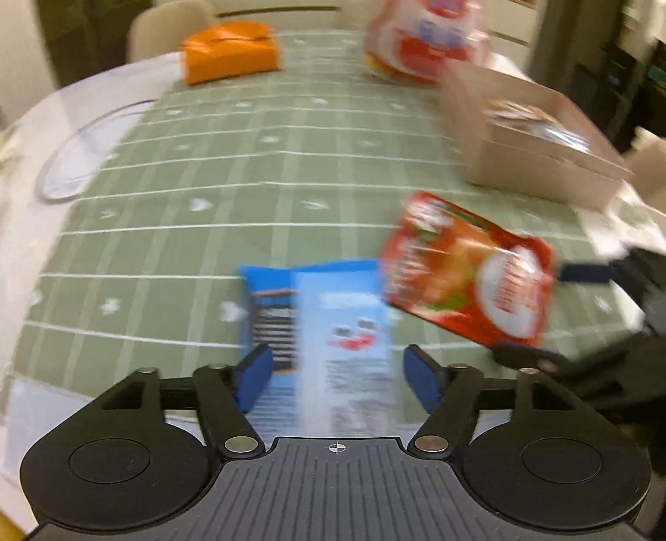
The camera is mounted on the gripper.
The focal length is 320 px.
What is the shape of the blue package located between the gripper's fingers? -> Roughly rectangular
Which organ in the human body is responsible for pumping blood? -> The heart is responsible for pumping blood through the human body.
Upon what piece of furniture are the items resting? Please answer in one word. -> Table
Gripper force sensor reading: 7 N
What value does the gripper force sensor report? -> The gripper force sensor reports 7 N.
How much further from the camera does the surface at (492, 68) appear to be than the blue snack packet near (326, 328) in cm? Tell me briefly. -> My estimate is 30.1 cm.
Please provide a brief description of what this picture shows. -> A black robotic gripper is positioned over a table on which several colourful packages and an open box have been placed.
